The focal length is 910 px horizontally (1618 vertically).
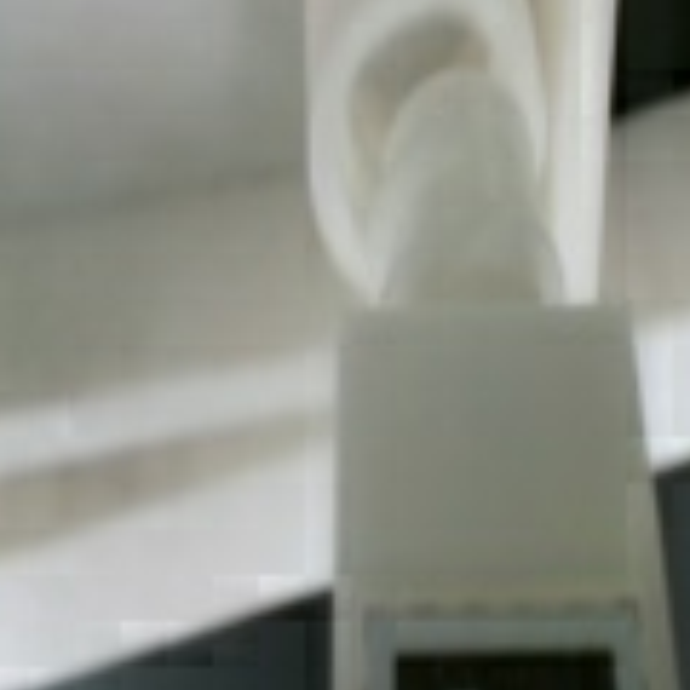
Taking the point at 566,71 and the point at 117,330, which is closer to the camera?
the point at 566,71

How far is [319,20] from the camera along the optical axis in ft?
0.423

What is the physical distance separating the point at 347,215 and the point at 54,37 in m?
0.051

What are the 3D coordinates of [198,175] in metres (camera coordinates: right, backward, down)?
(-0.025, -0.160, -0.016)

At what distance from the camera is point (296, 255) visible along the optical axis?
15.1cm

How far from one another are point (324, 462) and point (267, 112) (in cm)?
3.4

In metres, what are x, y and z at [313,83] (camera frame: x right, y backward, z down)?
(-0.004, -0.126, -0.020)

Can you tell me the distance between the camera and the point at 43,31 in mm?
148

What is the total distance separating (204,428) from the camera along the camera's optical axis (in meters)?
0.155

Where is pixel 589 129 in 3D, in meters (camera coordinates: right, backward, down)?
(0.034, -0.124, -0.017)

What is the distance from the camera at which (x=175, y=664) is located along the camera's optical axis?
22.4cm

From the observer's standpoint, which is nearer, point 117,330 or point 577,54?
point 577,54

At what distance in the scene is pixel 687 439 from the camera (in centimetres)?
15.3

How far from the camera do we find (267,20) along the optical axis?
0.148 meters

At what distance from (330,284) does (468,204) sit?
0.056 m

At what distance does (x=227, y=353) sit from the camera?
14.4cm

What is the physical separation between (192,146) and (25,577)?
50mm

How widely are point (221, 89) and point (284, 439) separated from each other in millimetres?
34

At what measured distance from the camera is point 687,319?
0.143 meters

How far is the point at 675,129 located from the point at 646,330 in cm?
2.7

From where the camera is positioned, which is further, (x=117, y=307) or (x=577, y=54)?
(x=117, y=307)
